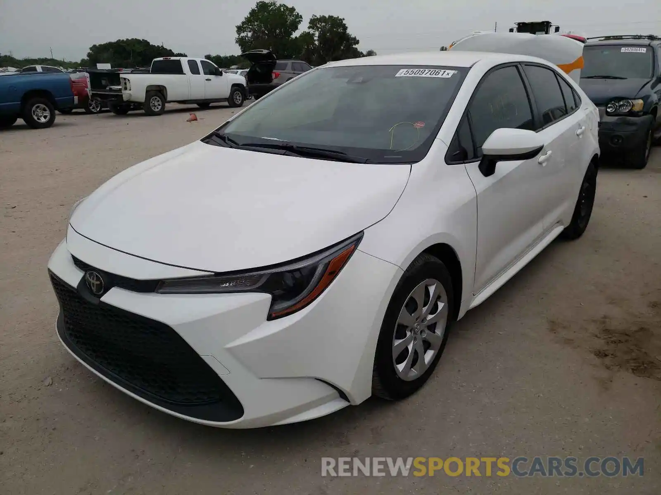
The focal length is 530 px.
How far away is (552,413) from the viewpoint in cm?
253

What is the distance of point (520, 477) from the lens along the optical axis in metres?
2.17

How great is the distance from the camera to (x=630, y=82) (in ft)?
24.5

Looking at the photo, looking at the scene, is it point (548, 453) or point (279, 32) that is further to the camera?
point (279, 32)

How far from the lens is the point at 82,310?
229 centimetres

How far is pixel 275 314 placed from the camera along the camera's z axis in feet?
6.49

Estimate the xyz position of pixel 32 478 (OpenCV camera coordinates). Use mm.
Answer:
(-1220, 949, 2172)

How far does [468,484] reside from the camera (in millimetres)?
2143

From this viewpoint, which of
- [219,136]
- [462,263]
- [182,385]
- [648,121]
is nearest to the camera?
[182,385]

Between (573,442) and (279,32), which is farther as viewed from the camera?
(279,32)

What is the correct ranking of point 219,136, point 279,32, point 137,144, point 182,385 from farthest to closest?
point 279,32 > point 137,144 > point 219,136 > point 182,385

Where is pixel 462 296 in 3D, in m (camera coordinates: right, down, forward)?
(0.71, 0.27, 2.85)

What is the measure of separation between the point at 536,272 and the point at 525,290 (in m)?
0.36

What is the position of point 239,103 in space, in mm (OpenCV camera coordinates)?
(-3381, -5344, 19672)

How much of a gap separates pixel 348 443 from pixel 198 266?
105 cm

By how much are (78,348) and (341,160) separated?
154cm

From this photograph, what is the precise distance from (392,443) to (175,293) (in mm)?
1161

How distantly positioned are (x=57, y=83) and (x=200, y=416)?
13074 mm

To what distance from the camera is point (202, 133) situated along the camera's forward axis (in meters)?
11.9

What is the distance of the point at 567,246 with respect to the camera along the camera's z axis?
15.2 feet

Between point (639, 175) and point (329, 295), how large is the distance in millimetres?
6657

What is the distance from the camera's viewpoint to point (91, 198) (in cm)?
276

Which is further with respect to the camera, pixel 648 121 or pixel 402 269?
pixel 648 121
